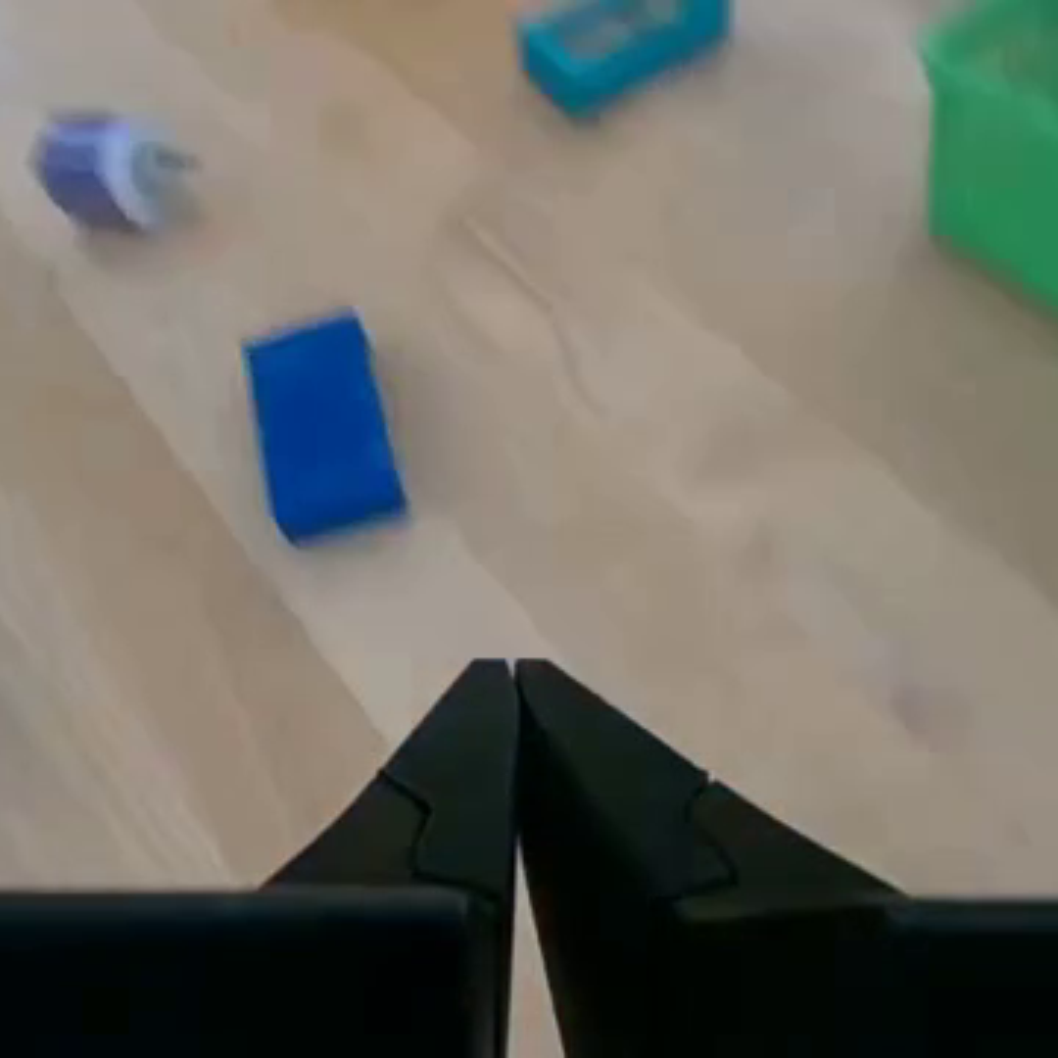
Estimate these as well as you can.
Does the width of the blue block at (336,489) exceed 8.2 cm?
No

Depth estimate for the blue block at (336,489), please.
24.8 cm

